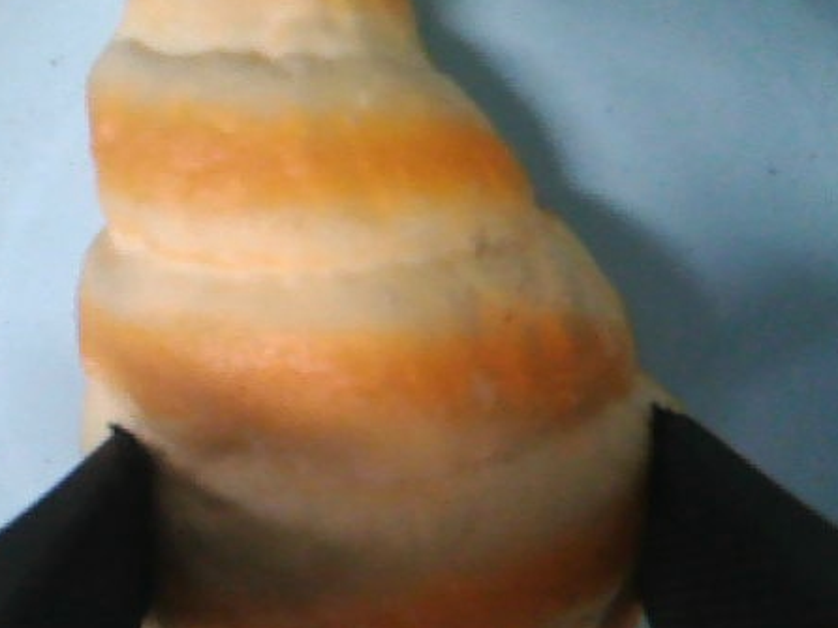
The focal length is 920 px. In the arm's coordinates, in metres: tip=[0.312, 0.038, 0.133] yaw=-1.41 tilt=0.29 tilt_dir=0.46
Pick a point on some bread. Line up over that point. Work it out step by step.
Bread: pixel (365, 339)
Spot straight below the gripper: (413, 493)
Gap right in the image: about -0.003 m
Gap up in the image: about 0.023 m
Image right, in the arm's axes = (cos(yaw), sin(yaw)) = (cos(-1.41), sin(-1.41)) = (0.160, -0.987)
Image up, in the arm's axes = (-sin(yaw), cos(yaw)) = (0.987, 0.160)
Move = gap right * image right + gap up * image up = -0.003 * (0.160, -0.987) + 0.023 * (0.987, 0.160) = (0.022, 0.007) m
New position = tip + move = (0.312, 0.038) + (0.022, 0.007) = (0.334, 0.045) m
Distance to move = sqrt(0.022^2 + 0.007^2) = 0.023 m
Lined up already (within 0.02 m)? 0.023 >= 0.02, so no
